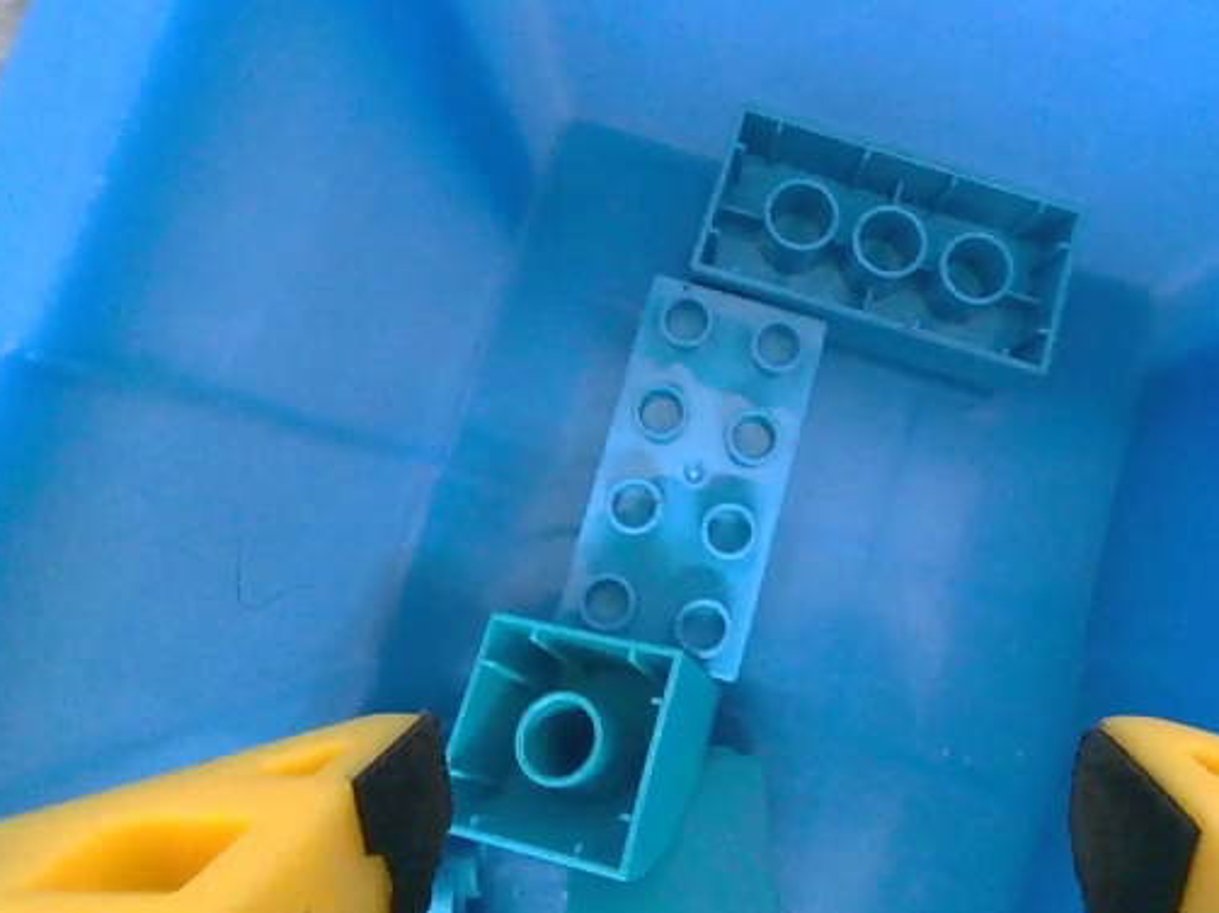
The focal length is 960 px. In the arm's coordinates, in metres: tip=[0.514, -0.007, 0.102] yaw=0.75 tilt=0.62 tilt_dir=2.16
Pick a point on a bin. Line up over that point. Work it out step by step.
Bin: pixel (359, 117)
Where the gripper would land: (722, 680)
Error right in the image ≈ -0.045 m
Error up in the image ≈ 0.072 m
Image right, in the arm's axes = (cos(yaw), sin(yaw)) = (cos(0.75), sin(0.75)) = (0.732, 0.682)
Image up, in the arm's axes = (-sin(yaw), cos(yaw)) = (-0.682, 0.732)
Move = error right × image right + error up × image up = -0.045 × (0.732, 0.682) + 0.072 × (-0.682, 0.732) = (-0.082, 0.022) m
Target = tip + move = (0.514, -0.007) + (-0.082, 0.022) = (0.432, 0.015) m
Length of the move = √((-0.082)² + 0.022²) = 0.085 m
Lined up before the move (within 0.02 m)? 0.085 ≥ 0.02, so no
